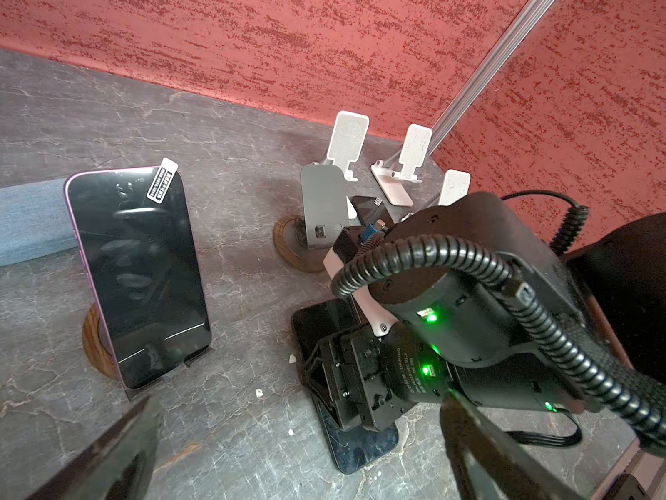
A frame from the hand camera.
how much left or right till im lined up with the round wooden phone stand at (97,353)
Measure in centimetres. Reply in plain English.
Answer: The lateral offset of the round wooden phone stand at (97,353) from the gripper fingertips is 16.4 centimetres to the left.
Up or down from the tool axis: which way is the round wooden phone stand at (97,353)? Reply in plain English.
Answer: To aim directly at the round wooden phone stand at (97,353), the end effector must shift, in its own frame, down.
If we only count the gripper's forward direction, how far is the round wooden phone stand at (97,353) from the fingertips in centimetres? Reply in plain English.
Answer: Ignoring sideways offset, the round wooden phone stand at (97,353) is ahead of the fingertips along the gripper's pointing direction by 11.0 centimetres.
